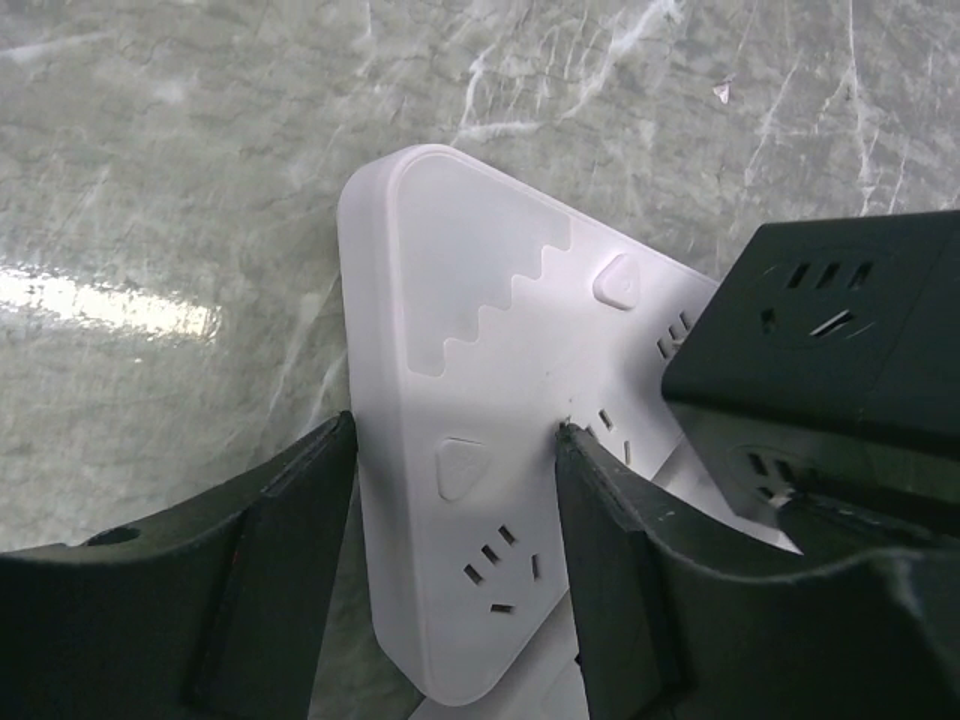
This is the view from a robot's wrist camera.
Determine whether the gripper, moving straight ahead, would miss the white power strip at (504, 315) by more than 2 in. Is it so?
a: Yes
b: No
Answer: b
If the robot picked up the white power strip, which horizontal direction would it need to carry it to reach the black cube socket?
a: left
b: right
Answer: b
